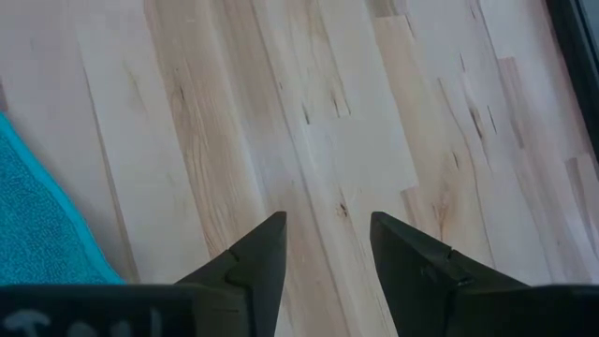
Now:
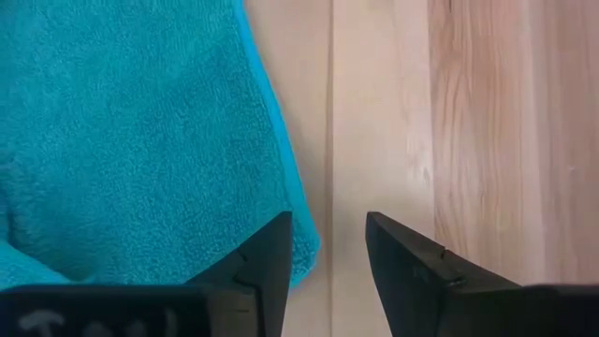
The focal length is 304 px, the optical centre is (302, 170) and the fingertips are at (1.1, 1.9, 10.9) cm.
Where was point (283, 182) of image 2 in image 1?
[84, 252]
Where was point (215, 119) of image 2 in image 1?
[7, 220]
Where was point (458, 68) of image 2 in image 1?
[197, 139]
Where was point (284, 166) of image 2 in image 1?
[83, 240]
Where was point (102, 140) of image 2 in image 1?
out of view
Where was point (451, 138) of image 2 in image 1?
[204, 186]
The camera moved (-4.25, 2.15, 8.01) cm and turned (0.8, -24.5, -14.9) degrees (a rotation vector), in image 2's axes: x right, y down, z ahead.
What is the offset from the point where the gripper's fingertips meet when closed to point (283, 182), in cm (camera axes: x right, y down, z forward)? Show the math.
In image 1: (84, 252)
Lens distortion: small
Corrected for the turn = (84, 252) rotated by (-0.8, 24.5, 14.9) degrees = (230, 208)
Shift in x = 230 - 283 = -53 px
Pixels from centre = 230 - 302 = -72 px
Depth = (focal length * move right - pixels from centre * move ahead) / shift = (304 * (-4.25) - (-72) * 8.01) / (-53) = (-1292 - (-576.72)) / (-53) = -715.28 / (-53) = 13.5 cm
Right of the camera = (x - centre x) * depth / focal length = (283 - 302) * 13.5 / 304 = -0.8 cm
Down from the camera = (y - centre y) * depth / focal length = (182 - 170) * 13.5 / 304 = 0.5 cm
Offset = (right, down, depth) - fingertips = (-0.8, 0.5, 13.5) - (1.1, 1.9, 10.9) = (-1.9, -1.4, 2.6) cm
Between the fingers? no
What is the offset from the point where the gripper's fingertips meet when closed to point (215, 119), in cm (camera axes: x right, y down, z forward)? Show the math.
In image 1: (7, 220)
Lens distortion: small
Corrected for the turn = (7, 220) rotated by (-0.8, 24.5, 14.9) degrees = (190, 167)
Shift in y = 167 - 119 = 48 px
Pixels from centre = 167 - 170 = -3 px
Depth = (focal length * move down - pixels from centre * move ahead) / shift = (304 * 2.15 - (-3) * 8.01) / 48 = (653.6 - (-24.03)) / 48 = 677.63 / 48 = 14.1 cm
Right of the camera = (x - centre x) * depth / focal length = (215 - 302) * 14.1 / 304 = -4.0 cm
Down from the camera = (y - centre y) * depth / focal length = (119 - 170) * 14.1 / 304 = -2.4 cm
Offset = (right, down, depth) - fingertips = (-4.0, -2.4, 14.1) - (1.1, 1.9, 10.9) = (-5.1, -4.3, 3.2) cm
Between the fingers? no
